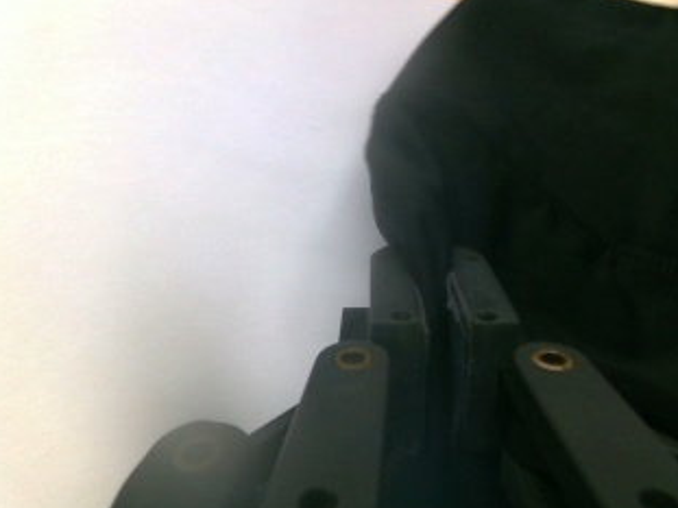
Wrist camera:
> From where this photo was taken, how far away is the black cloth at (432, 227)?
103 millimeters
> From where this photo was taken, how far away is the surface at (500, 210)?
134 millimeters
> From where this photo was taken, how far away is the surface at (321, 99)?
161 millimeters
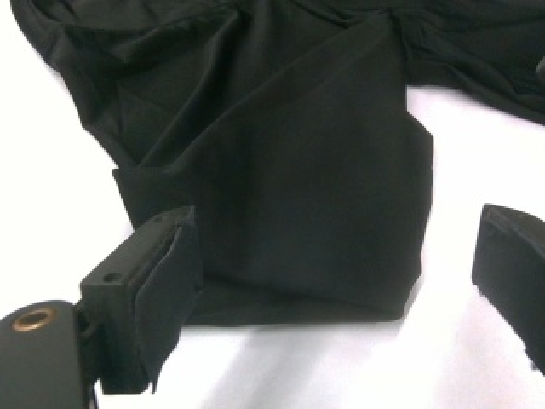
> From where this photo was taken, how far away is the surface at (22, 324)?
65 millimeters
> From where this photo was taken, how far away is the folded hem at (298, 171)?
188 millimeters
> From where this photo was taken, how far away is the surface at (338, 186)?
184 millimeters
